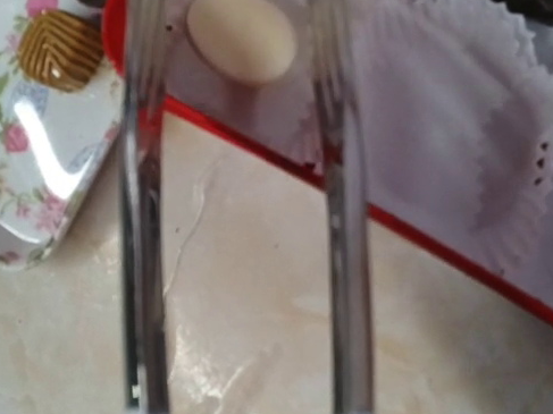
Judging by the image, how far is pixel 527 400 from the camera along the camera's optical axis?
174 mm

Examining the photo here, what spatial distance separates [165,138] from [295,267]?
0.212ft

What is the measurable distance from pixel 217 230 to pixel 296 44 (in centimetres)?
6.8

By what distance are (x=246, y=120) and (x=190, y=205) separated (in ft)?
0.125

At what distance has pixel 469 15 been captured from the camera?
160mm

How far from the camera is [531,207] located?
0.157m

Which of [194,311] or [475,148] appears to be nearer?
[475,148]

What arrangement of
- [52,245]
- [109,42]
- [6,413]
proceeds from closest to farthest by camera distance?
[109,42] < [52,245] < [6,413]

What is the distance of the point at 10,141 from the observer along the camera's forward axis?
0.214 m

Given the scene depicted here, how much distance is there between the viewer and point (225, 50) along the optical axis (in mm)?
180

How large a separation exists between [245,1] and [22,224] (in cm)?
12.0

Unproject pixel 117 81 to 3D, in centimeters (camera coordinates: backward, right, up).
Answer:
(-20.4, -5.8, 4.6)

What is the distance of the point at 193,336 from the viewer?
0.199m

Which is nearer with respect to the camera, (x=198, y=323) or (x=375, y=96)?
(x=375, y=96)

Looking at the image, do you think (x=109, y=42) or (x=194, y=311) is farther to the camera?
(x=194, y=311)

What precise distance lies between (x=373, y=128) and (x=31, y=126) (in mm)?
130

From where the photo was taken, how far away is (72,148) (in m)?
0.208

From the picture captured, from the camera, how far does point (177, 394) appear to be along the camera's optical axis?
0.654ft

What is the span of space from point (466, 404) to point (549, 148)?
3.34 inches

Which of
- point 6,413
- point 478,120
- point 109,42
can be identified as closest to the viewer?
point 109,42

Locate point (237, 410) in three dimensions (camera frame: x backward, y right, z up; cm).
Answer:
(-19.5, -1.3, -7.0)

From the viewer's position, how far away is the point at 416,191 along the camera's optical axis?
0.178 metres

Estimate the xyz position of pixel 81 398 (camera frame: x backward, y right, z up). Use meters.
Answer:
(-0.208, -0.074, -0.074)
